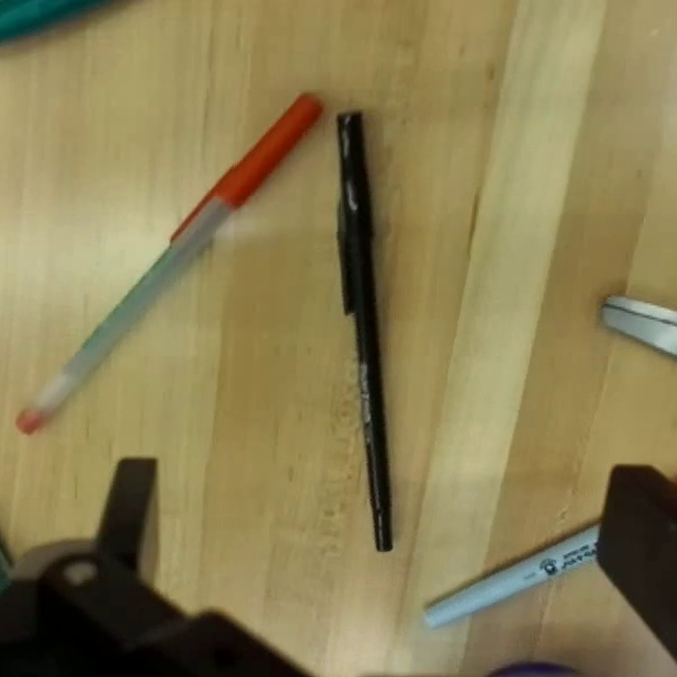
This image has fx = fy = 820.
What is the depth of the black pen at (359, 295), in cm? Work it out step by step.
Physical span ≈ 15.2 cm
Edge pixels: (347, 113), (377, 550)
Span in pixels = sqrt((377 - 347)^2 + (550 - 113)^2) = 438 px
Depth = focal length * physical span / span in pixels = 820 * 15.2 / 438 = 28.5 cm
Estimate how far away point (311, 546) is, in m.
0.305
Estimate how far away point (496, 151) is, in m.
0.262
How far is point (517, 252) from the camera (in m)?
0.270
